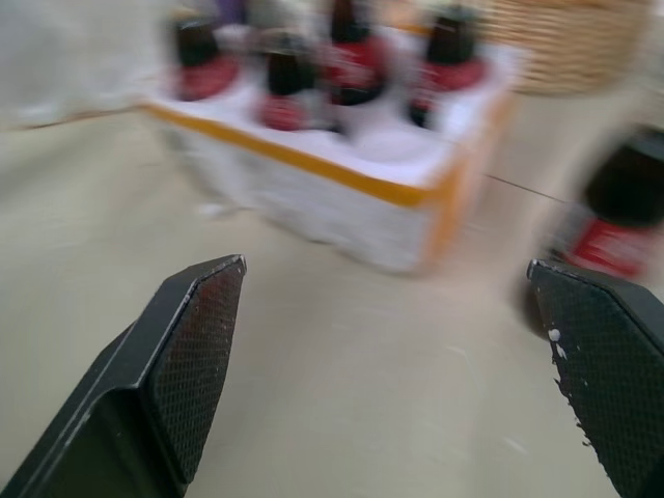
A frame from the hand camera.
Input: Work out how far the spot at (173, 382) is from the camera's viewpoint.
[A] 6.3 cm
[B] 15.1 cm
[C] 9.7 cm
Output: [A]
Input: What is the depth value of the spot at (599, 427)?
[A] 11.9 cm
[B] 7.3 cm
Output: [B]
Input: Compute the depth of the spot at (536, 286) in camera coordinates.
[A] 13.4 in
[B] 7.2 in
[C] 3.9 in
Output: [C]
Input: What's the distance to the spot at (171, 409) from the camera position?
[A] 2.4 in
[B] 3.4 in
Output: [A]
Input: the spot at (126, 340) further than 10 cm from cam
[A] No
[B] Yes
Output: [A]
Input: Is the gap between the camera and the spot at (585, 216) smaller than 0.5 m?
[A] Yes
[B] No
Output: [A]
